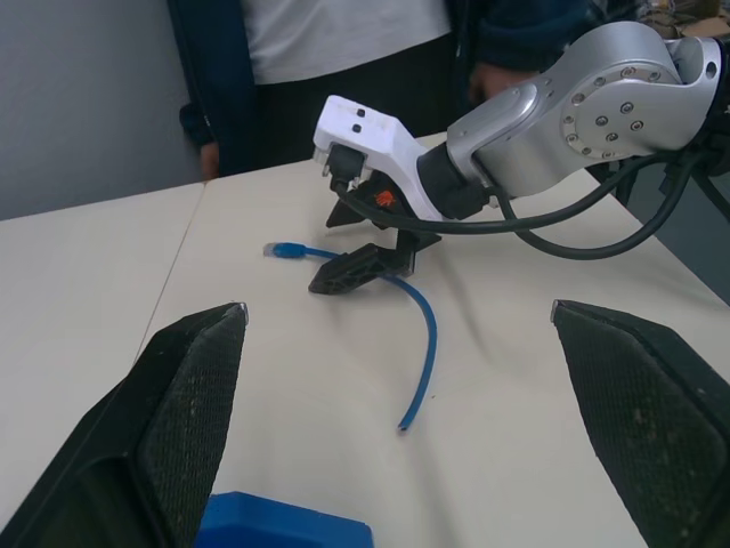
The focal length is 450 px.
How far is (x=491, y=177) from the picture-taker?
26.7 cm

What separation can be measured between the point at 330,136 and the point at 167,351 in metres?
0.207

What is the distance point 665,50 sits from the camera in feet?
0.707

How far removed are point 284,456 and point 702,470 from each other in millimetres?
220

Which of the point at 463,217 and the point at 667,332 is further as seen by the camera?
the point at 463,217

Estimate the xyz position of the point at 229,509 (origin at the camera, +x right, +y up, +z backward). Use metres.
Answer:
(-0.045, -0.078, -0.149)

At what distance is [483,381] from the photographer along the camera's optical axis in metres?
0.270

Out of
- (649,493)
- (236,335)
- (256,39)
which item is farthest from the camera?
(256,39)

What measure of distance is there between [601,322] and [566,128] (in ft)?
0.592

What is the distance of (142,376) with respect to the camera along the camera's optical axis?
0.068 metres

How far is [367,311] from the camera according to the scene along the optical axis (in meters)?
0.327

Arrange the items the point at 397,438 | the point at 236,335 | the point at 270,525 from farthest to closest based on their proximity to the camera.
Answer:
the point at 397,438, the point at 270,525, the point at 236,335

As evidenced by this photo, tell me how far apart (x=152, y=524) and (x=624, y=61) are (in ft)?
0.813

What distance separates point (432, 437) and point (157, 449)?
20.7cm

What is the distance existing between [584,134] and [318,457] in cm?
22.2

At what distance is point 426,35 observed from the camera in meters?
0.632

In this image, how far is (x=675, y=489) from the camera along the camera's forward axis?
0.064 meters

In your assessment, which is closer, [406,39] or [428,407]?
[428,407]

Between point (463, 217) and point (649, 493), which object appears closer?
point (649, 493)

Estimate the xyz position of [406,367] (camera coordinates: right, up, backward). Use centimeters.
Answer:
(2.6, -5.8, -28.5)

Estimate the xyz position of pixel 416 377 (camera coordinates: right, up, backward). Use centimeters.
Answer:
(3.2, -6.3, -28.0)

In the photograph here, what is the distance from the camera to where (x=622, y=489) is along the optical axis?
0.250 ft

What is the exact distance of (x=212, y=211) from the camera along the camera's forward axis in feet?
1.637
